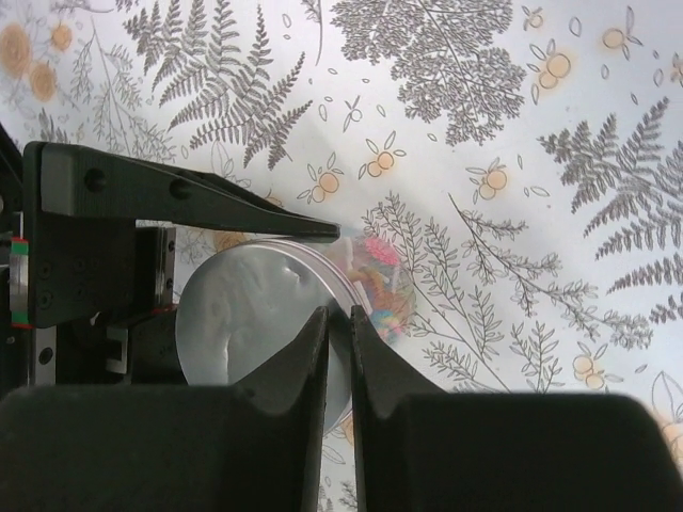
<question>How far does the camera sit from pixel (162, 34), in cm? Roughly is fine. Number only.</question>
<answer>28</answer>
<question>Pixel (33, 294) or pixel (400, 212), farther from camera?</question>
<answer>pixel (400, 212)</answer>
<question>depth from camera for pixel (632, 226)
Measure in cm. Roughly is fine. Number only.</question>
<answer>20</answer>
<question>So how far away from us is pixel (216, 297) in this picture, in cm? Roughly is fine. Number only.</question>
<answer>17</answer>
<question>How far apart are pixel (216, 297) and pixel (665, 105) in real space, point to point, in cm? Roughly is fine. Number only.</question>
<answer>22</answer>
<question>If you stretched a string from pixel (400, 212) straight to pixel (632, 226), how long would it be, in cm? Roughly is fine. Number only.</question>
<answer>11</answer>
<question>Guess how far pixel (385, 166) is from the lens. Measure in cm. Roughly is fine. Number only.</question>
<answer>24</answer>
